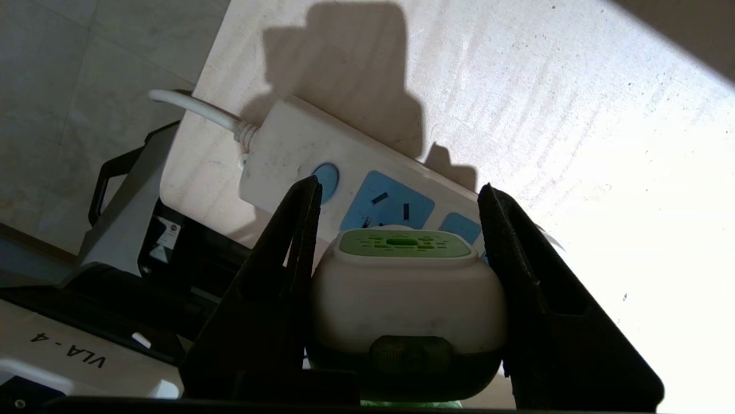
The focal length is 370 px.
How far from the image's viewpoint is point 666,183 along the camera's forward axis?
19.8 cm

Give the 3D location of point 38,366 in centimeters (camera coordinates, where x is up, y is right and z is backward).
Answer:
(-12.7, -26.2, -29.5)

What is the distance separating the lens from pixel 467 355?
0.076 metres

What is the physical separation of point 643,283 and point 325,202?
0.622 ft

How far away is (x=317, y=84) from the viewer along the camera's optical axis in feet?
0.624

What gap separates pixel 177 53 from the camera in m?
0.898

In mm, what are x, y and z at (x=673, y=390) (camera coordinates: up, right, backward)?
(-117, 193, -236)

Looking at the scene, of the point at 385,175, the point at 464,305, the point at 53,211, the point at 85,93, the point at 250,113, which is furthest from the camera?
the point at 53,211

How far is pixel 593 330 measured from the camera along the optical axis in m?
0.069

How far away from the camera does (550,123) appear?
0.627ft

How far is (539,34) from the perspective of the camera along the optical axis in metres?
0.180

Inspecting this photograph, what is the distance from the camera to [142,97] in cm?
93.8

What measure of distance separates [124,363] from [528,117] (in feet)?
1.246

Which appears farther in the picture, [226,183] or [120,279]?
[120,279]

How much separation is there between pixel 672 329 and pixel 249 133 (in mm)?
267

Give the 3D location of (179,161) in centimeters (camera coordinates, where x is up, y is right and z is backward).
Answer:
(2.5, -10.4, -20.3)

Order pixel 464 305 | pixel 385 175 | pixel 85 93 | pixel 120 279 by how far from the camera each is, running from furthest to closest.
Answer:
pixel 85 93 > pixel 120 279 > pixel 385 175 > pixel 464 305

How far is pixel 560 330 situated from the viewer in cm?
6.9

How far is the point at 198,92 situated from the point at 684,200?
0.870 ft

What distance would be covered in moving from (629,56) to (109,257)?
0.927 m

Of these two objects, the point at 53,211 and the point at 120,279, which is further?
the point at 53,211

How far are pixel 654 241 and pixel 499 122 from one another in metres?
0.112

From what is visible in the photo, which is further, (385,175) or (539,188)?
(539,188)
